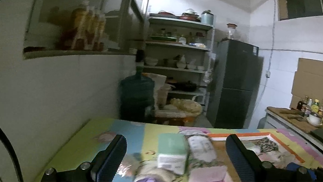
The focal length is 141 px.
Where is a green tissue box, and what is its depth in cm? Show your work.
Location: (172, 151)
Edge pixels: (157, 152), (188, 154)
Size in the image = √((188 - 157)² + (154 - 152)²) = 31 px
Physical size ≈ 6.5 cm
Depth = focal length · physical size / size in the image = 141 · 6.5 / 31 = 29.6 cm
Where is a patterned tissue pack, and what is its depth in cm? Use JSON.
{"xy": [201, 149], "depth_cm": 31.5}
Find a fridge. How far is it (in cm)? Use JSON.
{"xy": [236, 86], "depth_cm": 197.3}
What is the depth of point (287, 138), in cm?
48.4
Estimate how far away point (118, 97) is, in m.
0.950
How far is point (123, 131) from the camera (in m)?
0.452
